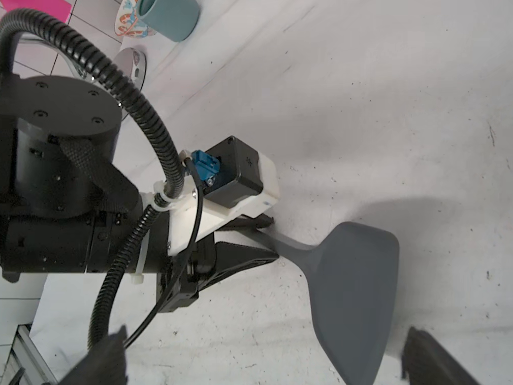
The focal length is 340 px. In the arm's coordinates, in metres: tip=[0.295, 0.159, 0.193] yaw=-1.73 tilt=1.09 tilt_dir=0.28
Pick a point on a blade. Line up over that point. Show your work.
Blade: pixel (355, 301)
Going straight down, the gripper lands at: (442, 348)
Error right in the picture ≈ -0.044 m
Error up in the picture ≈ 0.026 m
Picture right, in the arm's axes = (cos(yaw), sin(yaw)) = (cos(-1.73), sin(-1.73)) = (-0.159, -0.987)
Picture up, in the arm's axes = (-sin(yaw), cos(yaw)) = (0.987, -0.159)
Move = error right × picture right + error up × picture up = -0.044 × (-0.159, -0.987) + 0.026 × (0.987, -0.159) = (0.033, 0.039) m
New position = tip + move = (0.295, 0.159) + (0.033, 0.039) = (0.328, 0.198) m
Length of the move = √(0.033² + 0.039²) = 0.051 m
Lined up before the move (within 0.02 m)? 0.051 ≥ 0.02, so no
